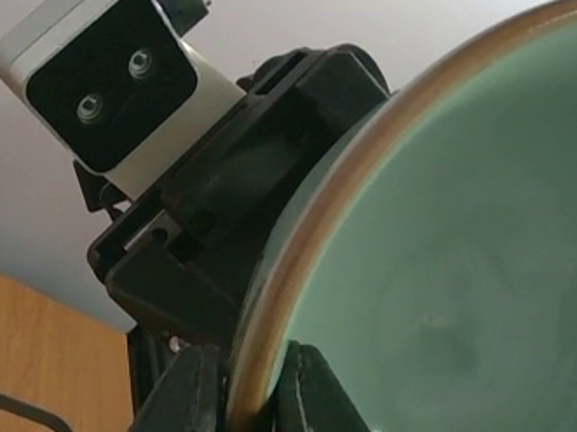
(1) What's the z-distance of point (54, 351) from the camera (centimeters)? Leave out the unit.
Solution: 66.9
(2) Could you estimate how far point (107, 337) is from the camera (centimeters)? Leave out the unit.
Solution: 75.3
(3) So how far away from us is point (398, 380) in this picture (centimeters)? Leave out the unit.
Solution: 13.0
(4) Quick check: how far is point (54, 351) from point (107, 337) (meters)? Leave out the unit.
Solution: 0.089
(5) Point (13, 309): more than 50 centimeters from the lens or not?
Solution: yes
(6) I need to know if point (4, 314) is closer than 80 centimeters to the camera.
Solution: yes
